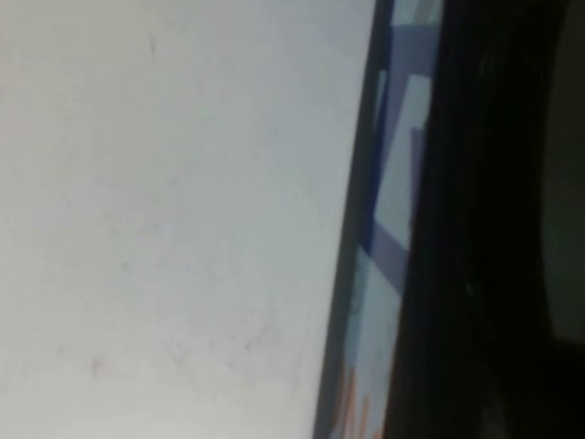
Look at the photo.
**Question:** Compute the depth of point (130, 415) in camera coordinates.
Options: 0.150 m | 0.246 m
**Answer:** 0.150 m

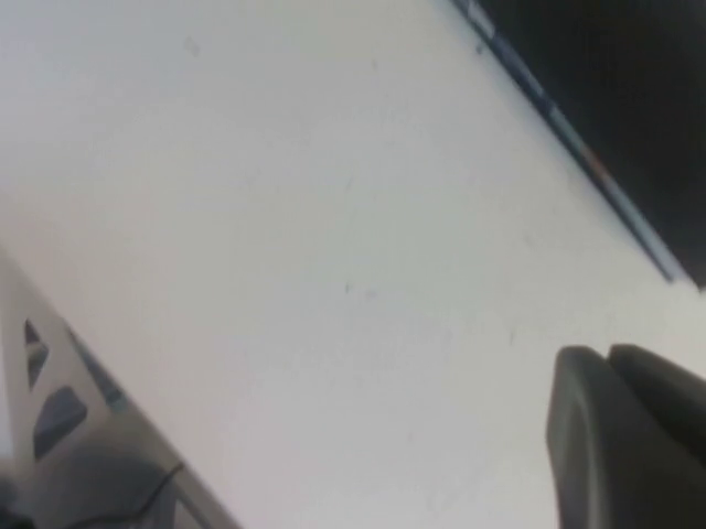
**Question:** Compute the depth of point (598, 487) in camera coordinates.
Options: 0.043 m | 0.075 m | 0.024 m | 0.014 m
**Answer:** 0.075 m

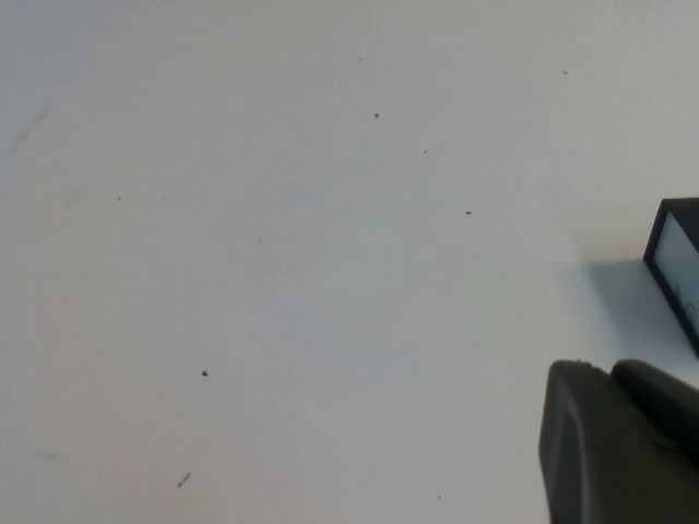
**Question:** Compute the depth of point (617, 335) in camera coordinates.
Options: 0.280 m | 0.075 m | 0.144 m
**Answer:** 0.280 m

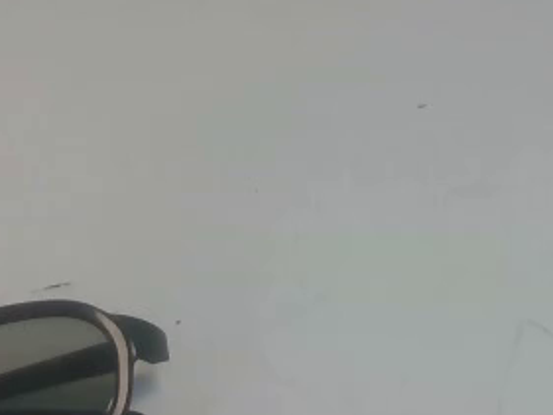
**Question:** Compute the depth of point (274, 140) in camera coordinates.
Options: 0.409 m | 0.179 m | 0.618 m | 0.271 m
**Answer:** 0.409 m

